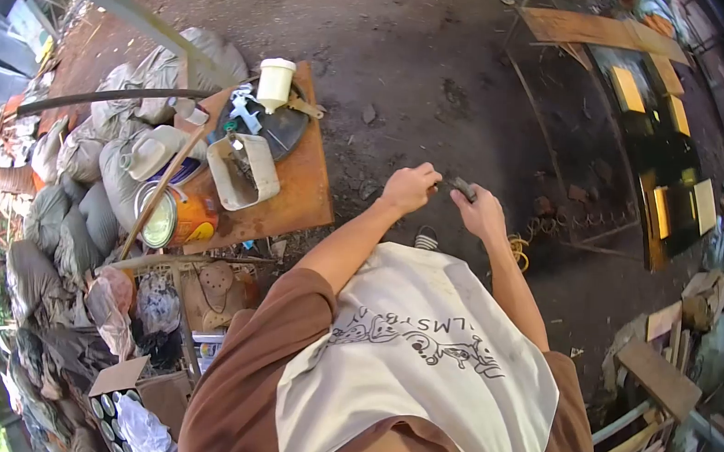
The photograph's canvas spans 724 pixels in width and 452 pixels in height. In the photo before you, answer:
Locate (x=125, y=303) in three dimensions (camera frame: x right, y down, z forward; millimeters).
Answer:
(-673, 206, 572)

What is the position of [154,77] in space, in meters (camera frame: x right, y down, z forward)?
(-1.494, -1.143, 1.441)

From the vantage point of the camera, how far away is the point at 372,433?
0.543ft

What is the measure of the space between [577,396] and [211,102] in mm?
1147

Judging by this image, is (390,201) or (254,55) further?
(254,55)

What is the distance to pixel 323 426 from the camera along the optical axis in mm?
174

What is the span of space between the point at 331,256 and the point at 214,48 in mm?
1966

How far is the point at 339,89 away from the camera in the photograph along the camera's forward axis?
5.209 ft

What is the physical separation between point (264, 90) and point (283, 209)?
34.7cm

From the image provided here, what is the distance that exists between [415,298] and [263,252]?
4.385ft

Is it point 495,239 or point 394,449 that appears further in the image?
point 495,239

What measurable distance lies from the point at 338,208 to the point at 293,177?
786mm

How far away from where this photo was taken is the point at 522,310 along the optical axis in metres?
0.388

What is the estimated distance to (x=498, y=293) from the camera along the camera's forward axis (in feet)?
1.371

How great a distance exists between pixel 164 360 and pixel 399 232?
46.88 inches

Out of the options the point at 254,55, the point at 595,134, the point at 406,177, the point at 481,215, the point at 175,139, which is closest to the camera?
the point at 481,215

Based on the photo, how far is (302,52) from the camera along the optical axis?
63.64 inches

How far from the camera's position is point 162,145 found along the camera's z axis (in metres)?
0.591

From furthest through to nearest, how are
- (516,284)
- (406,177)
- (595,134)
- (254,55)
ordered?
(254,55) → (595,134) → (406,177) → (516,284)

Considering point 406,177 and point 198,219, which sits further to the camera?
point 198,219

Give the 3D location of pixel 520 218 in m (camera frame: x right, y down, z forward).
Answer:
(0.879, -0.056, 1.393)

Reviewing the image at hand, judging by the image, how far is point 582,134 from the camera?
1.379m

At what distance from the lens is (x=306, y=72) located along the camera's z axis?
30.41 inches
